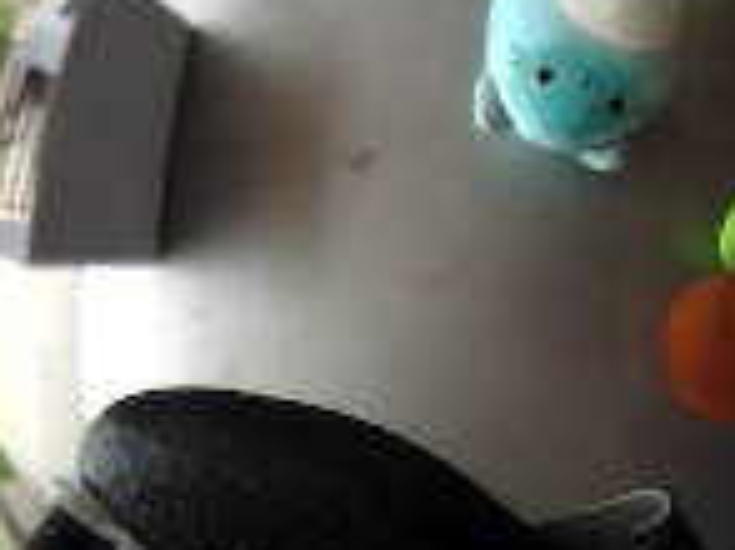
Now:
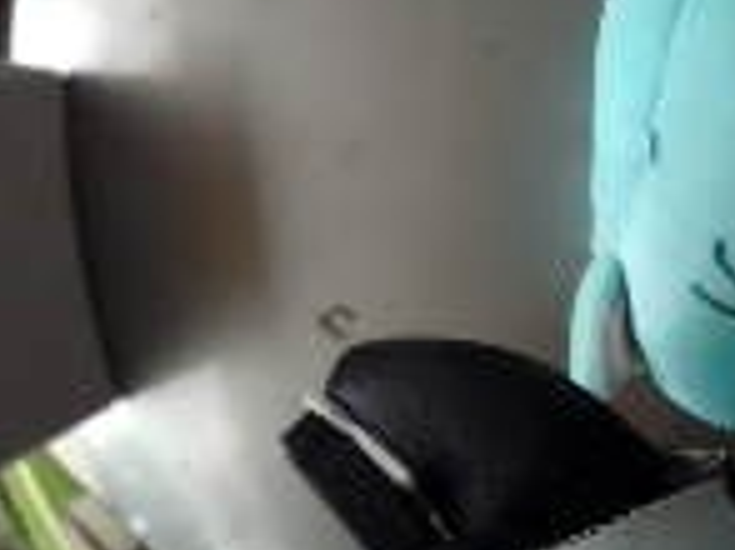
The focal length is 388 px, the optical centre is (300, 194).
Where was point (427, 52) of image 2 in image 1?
[412, 36]
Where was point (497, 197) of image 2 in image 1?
[435, 99]
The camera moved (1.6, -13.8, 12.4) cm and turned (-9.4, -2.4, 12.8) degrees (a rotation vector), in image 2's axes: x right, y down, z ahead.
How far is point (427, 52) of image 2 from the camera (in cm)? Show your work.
In image 1: (412, 36)
Lens distortion: too large to triangulate
Estimated depth ≈ 14.4 cm
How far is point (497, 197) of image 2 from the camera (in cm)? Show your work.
In image 1: (435, 99)
Lens distortion: too large to triangulate
Estimated depth ≈ 13.3 cm
